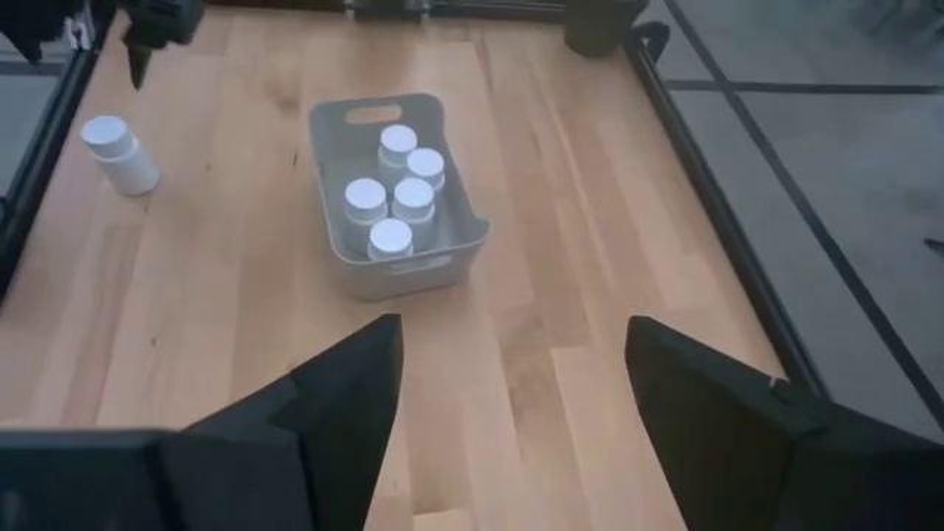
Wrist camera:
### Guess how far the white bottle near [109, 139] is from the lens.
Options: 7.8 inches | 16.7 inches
16.7 inches

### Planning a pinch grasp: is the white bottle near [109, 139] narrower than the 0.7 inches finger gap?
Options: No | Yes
No

